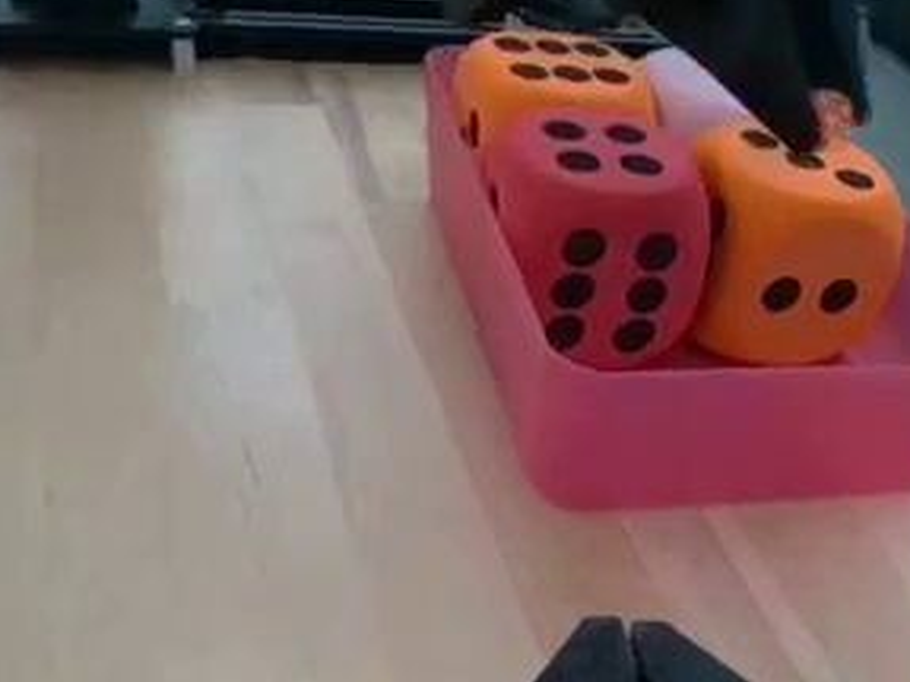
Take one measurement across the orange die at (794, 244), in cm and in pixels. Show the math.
Physical span ≈ 7.4 cm
Endpoints: (719, 241), (903, 250)
Apparent span = √((903 - 719)² + (250 - 241)²) = 184 px
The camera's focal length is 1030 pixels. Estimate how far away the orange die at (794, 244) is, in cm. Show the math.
Distance = focal length · physical span / apparent span = 1030 · 7.4 / 184 = 41.4 cm
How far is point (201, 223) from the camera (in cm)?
45.7
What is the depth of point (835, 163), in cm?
41.7
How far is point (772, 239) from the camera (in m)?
0.396
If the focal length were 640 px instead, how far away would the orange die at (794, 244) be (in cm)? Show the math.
Distance = focal length · physical span / apparent span = 640 · 7.4 / 184 = 25.7 cm
